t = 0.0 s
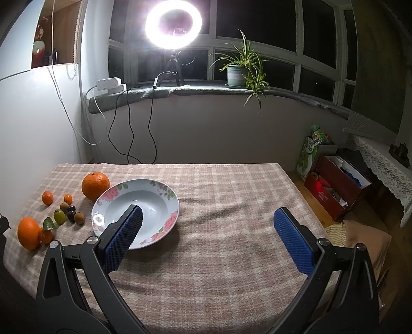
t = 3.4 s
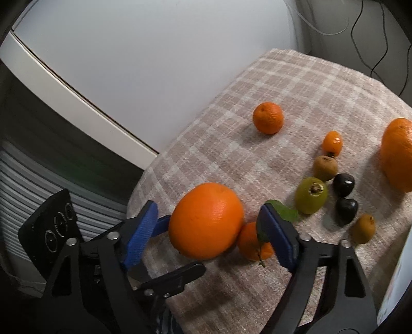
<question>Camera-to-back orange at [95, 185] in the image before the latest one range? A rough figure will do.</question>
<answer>About 29 cm</answer>
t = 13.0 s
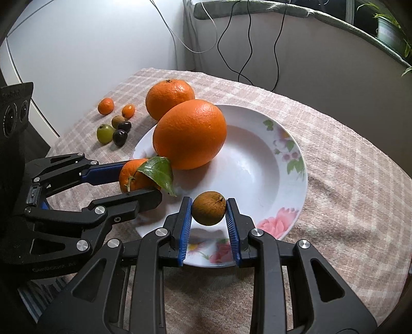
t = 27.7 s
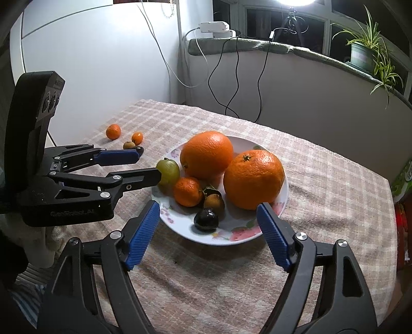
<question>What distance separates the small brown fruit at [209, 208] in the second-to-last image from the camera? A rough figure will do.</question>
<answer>About 11 cm</answer>
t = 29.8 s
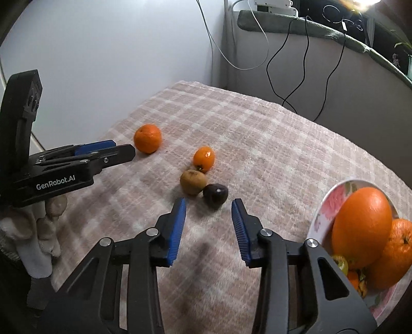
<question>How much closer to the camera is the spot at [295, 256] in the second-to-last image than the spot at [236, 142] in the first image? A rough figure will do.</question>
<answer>69 cm</answer>
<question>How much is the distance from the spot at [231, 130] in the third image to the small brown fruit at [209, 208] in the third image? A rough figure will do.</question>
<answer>About 11 cm</answer>
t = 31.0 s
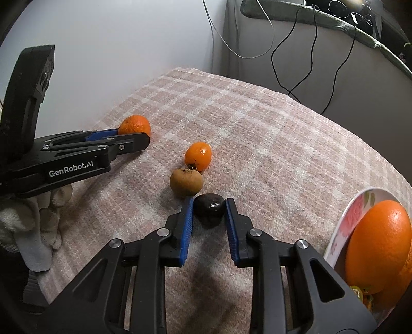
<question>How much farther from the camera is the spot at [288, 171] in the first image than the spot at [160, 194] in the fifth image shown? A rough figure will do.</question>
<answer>72 cm</answer>
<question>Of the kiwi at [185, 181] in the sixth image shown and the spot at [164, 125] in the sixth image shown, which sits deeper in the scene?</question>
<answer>The spot at [164, 125] in the sixth image shown</answer>
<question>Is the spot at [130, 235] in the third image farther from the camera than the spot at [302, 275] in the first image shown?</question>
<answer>Nope</answer>
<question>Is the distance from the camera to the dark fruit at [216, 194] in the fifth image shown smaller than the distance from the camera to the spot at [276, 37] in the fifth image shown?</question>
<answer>Yep</answer>
